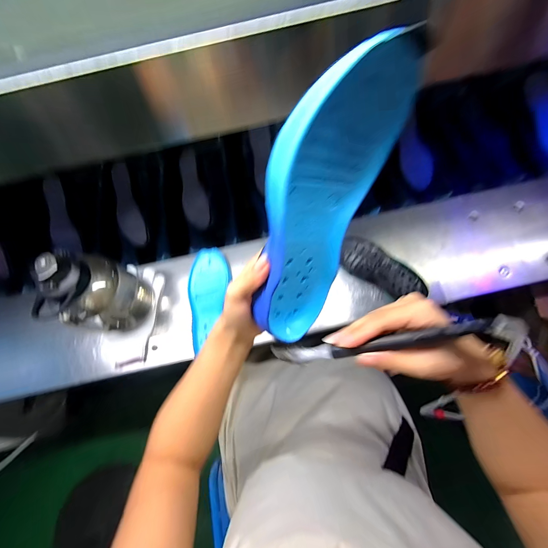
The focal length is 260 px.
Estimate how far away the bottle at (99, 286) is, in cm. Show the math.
Edges: (33, 280), (154, 300)
True span across the view: about 23.0 cm
Span in pixels = sqrt((154 - 33)^2 + (300 - 280)^2) = 123 px
Depth = focal length * true span / span in pixels = 260 * 23.0 / 123 = 48.6 cm
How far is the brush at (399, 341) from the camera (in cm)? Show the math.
Edges: (272, 346), (520, 351)
True span across the view: about 21.7 cm
Span in pixels = sqrt((520 - 272)^2 + (351 - 346)^2) = 248 px
Depth = focal length * true span / span in pixels = 260 * 21.7 / 248 = 22.8 cm
